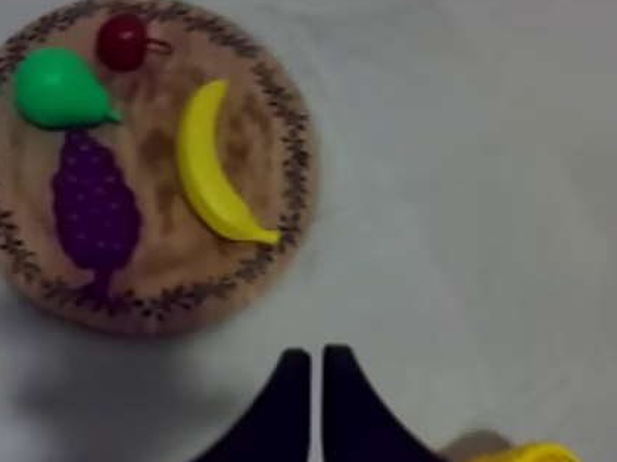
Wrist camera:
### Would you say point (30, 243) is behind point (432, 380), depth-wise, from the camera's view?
No

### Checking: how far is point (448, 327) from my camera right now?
49.9cm

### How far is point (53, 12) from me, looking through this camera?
45.8cm

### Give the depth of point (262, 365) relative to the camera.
43.4cm

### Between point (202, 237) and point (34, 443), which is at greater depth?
Point (202, 237)

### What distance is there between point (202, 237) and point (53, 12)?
25.4cm

